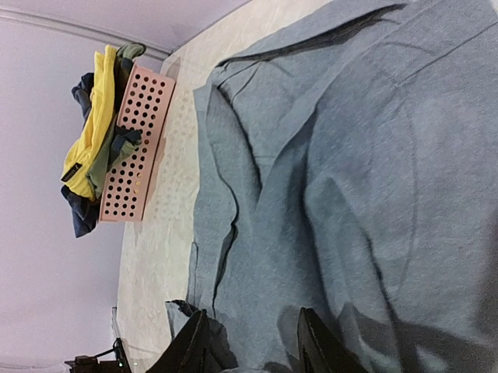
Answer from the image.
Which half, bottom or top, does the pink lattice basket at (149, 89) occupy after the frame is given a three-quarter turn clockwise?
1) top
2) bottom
2)

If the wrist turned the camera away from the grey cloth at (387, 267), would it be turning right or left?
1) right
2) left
2)

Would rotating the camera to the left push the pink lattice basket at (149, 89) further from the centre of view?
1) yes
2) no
2)

